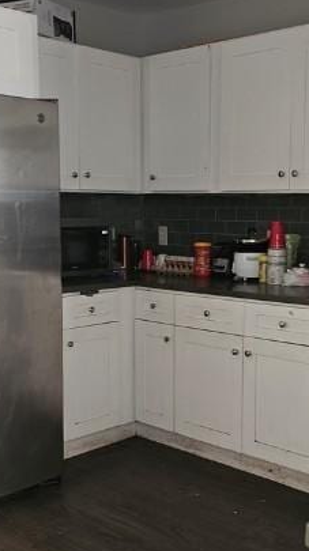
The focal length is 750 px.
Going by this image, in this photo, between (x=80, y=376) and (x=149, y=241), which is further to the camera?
(x=149, y=241)

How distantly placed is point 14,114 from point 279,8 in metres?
1.79

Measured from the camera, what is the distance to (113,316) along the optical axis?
406 centimetres

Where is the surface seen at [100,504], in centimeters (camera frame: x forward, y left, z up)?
(335, 25, -103)

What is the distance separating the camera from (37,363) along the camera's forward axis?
3459mm

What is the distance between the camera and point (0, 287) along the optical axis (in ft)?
10.8

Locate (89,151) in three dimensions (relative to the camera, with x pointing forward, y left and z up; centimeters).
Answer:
(419, 36, 68)

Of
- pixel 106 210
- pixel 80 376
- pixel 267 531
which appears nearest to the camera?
pixel 267 531

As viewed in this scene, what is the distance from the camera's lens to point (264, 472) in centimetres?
363

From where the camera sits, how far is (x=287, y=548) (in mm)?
2885

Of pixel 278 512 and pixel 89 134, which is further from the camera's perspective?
pixel 89 134

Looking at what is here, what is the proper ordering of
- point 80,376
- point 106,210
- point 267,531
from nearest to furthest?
point 267,531, point 80,376, point 106,210

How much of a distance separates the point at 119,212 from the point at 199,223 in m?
0.53

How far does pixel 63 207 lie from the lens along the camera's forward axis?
4442 millimetres

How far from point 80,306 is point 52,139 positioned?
0.89 metres

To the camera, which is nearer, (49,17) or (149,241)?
(49,17)

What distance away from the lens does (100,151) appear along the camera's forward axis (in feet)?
13.9

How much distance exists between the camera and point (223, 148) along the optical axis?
4041 millimetres

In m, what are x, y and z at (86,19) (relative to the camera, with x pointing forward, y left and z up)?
(4.66, 0.41, 1.56)

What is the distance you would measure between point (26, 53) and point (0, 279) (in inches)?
42.5

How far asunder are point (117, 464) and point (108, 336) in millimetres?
677

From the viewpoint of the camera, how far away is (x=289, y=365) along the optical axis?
3.41 m

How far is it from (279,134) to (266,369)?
1183 millimetres
